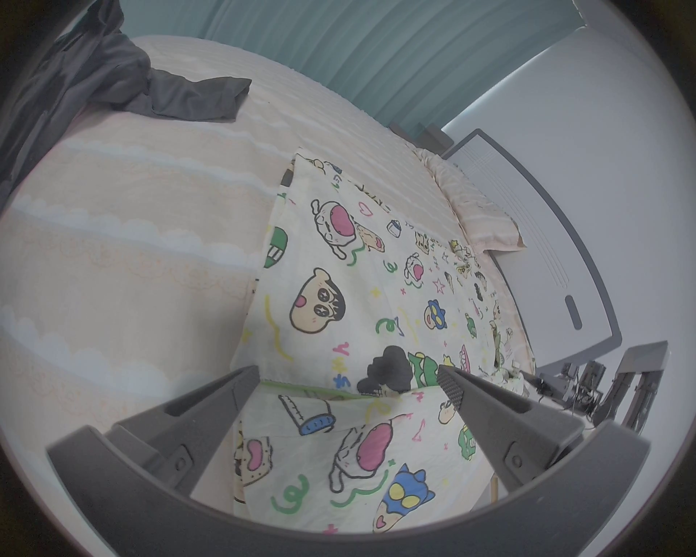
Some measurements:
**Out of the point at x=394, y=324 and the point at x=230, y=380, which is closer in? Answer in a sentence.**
Of the two, the point at x=394, y=324 and the point at x=230, y=380, the one nearest the camera is the point at x=230, y=380.

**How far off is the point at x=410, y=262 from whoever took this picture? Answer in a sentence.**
The distance from the camera to the point at x=410, y=262 is 0.239 m.

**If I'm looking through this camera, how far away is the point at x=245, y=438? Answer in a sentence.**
The depth of the point at x=245, y=438 is 0.063 m.

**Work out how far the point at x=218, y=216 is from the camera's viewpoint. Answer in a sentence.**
The z-distance from the camera to the point at x=218, y=216 is 0.111 m.

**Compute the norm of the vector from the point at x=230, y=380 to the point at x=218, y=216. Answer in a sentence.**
In the real scene, the point at x=230, y=380 and the point at x=218, y=216 are separated by 0.105 m, point to point.

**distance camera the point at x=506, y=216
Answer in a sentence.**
From where the picture was taken, the point at x=506, y=216 is about 0.719 m away.

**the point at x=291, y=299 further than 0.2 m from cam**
No

